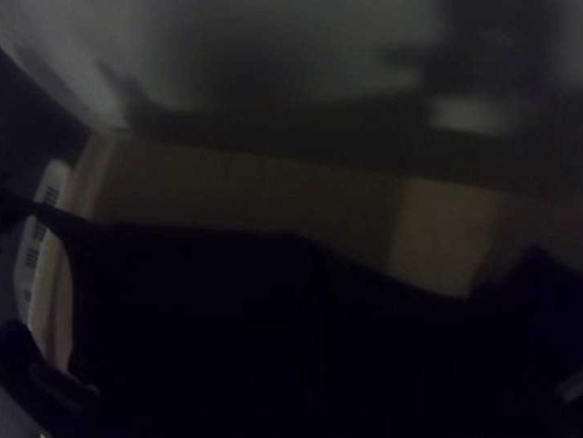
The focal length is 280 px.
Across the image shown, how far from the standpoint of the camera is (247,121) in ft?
1.36

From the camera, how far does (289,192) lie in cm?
28.2

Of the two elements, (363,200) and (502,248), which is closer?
(502,248)

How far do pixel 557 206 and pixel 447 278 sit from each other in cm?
12.8

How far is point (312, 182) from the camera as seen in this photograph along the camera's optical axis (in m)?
0.28

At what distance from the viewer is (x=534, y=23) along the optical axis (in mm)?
114

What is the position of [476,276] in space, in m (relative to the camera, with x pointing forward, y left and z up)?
(0.184, -0.145, -0.050)

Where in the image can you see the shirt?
(190,283)

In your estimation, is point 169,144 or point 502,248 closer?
point 502,248

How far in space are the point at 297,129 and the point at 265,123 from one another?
0.05m

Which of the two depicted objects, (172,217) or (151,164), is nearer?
(172,217)

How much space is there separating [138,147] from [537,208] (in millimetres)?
592

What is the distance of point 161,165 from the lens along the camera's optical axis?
39.6cm

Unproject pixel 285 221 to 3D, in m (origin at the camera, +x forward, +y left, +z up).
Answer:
(0.273, 0.006, -0.003)

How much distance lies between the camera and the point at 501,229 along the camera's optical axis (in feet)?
0.60

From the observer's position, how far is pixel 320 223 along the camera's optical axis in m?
0.26

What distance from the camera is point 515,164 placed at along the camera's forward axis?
0.26 metres

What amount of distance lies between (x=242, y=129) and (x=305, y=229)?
243mm
